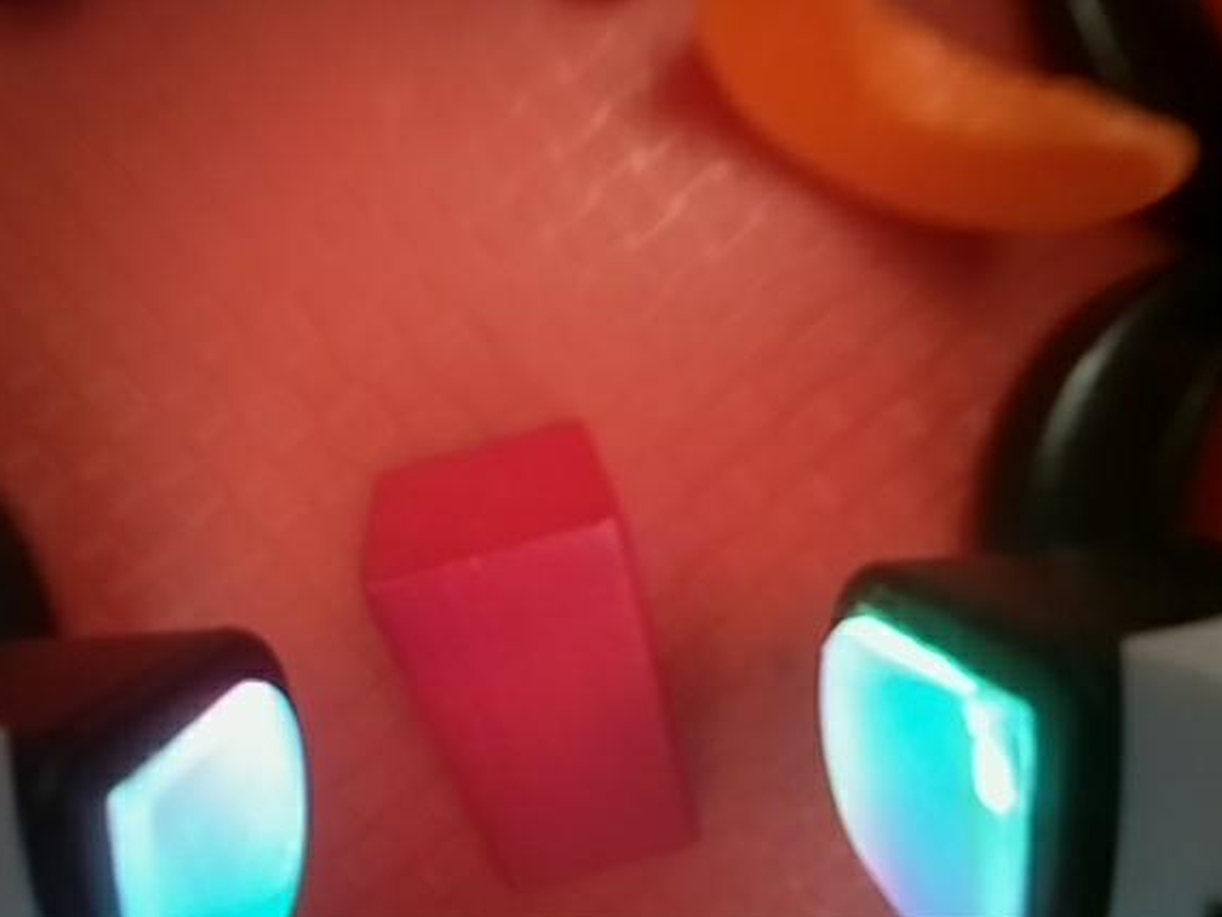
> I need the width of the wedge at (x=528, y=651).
3 cm
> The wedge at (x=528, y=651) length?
6 cm
